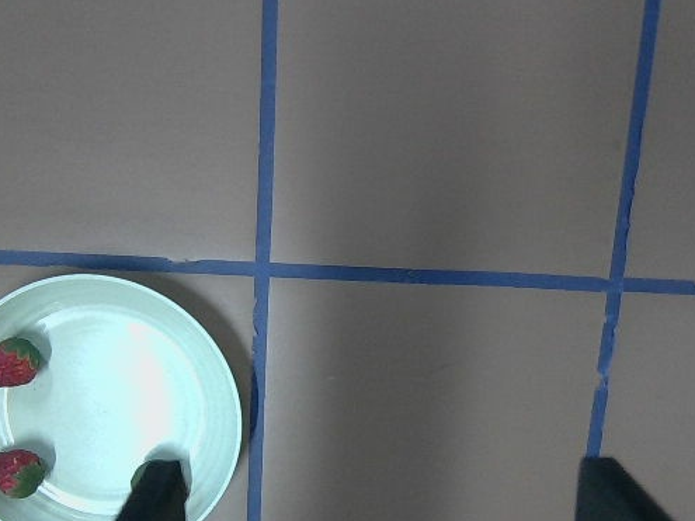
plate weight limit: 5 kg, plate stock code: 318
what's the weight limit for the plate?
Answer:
5 kg
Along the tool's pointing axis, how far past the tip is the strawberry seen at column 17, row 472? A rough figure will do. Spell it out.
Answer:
twenty-five centimetres
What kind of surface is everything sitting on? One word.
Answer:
Table
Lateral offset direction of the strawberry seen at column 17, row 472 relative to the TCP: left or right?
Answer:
left
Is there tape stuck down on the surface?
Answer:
Yes, strips of blue tape run across it.
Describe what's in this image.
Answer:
A pale green plate with strawberries sits at the lower left of a grey-brown surface marked with a grid of blue tape, with dark gripper tips at the bottom edge.
